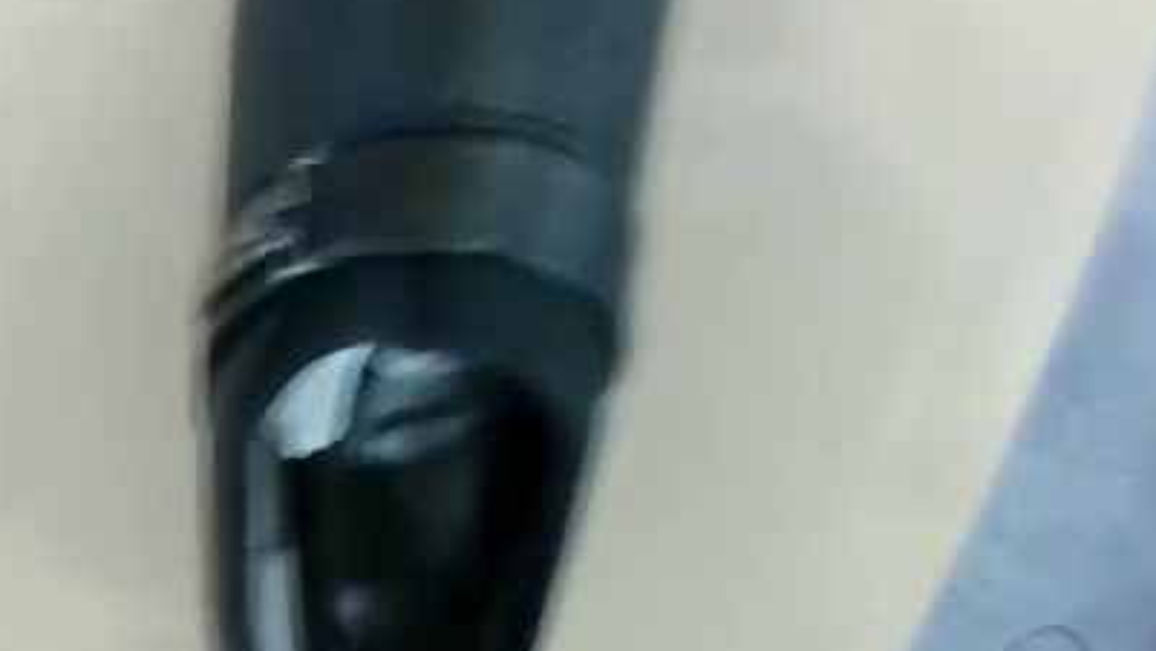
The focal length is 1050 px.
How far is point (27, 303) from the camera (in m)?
0.238
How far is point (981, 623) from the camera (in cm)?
150.4
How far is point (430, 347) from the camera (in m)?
0.157
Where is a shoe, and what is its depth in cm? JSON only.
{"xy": [442, 254], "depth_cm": 15.9}
